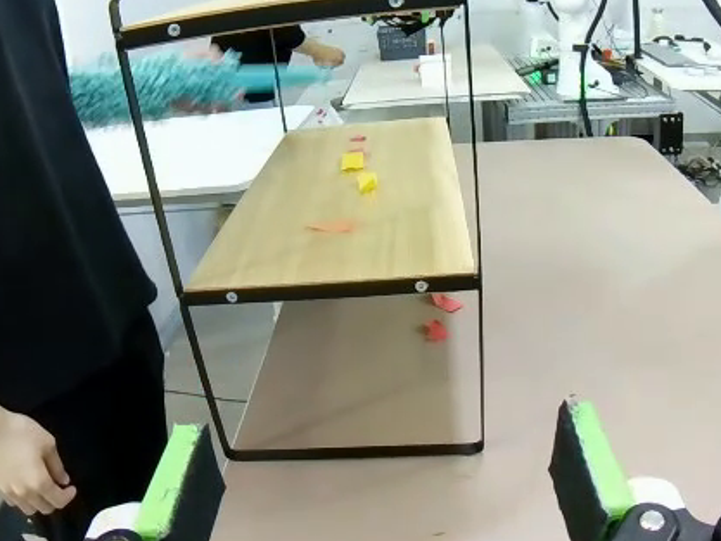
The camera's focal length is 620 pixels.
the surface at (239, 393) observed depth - 187.5 cm.
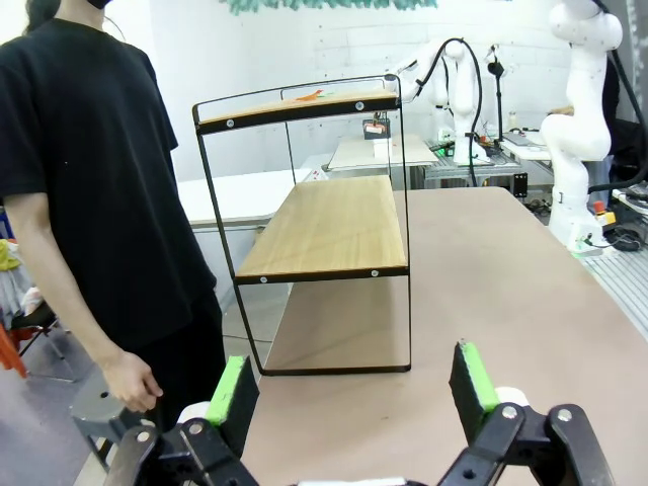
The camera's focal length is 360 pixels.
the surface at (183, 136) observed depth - 200.9 cm.
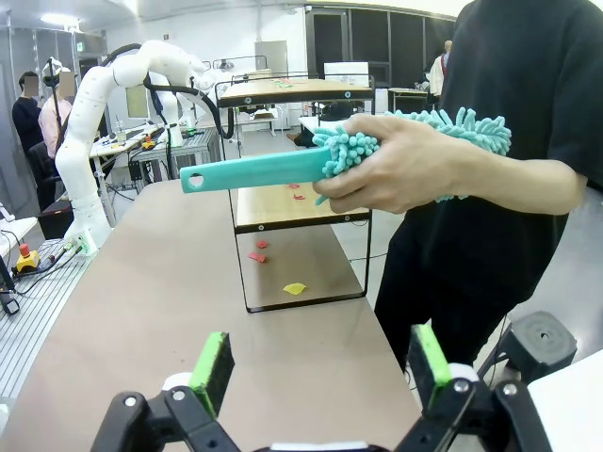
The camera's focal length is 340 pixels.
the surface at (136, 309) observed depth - 59.7 cm.
